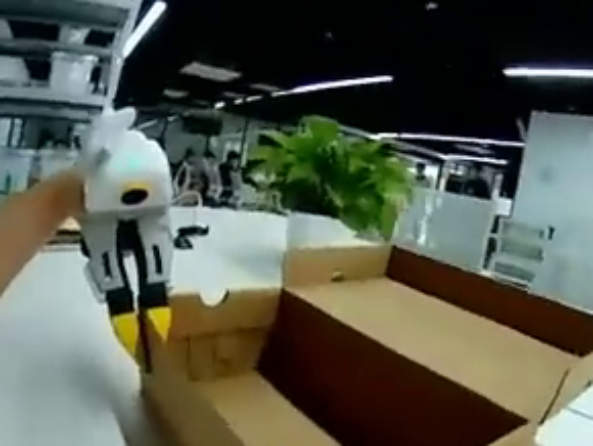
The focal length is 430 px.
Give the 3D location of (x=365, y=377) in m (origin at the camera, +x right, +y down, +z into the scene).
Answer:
(0.052, 0.122, 0.323)

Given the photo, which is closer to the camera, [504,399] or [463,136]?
[504,399]

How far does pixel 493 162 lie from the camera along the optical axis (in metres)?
4.598

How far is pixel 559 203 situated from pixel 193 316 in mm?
5454

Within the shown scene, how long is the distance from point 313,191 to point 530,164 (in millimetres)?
4993

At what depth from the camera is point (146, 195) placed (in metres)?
0.332

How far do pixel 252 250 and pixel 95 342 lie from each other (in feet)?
2.176

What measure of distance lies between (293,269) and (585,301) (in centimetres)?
91.8

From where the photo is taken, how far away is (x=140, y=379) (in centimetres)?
38.9

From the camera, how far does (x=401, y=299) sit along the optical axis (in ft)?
1.413

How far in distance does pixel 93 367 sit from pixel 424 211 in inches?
75.12

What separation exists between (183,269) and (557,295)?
95.8 cm

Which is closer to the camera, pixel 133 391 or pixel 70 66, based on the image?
pixel 133 391

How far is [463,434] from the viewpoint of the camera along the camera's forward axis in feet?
0.794

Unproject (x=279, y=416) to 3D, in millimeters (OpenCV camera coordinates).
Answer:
(-21, 167, 353)

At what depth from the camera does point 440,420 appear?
0.258 m

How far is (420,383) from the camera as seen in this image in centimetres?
27.8

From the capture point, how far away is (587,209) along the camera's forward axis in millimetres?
4498

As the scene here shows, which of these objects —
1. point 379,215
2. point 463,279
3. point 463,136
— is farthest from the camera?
point 463,136

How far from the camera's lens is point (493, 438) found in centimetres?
22.4

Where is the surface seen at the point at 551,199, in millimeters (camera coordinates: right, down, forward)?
(3150, -360, 4728)

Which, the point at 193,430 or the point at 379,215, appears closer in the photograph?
the point at 193,430

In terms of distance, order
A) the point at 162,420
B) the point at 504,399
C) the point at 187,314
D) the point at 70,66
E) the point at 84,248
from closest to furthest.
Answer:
the point at 504,399 < the point at 162,420 < the point at 84,248 < the point at 187,314 < the point at 70,66
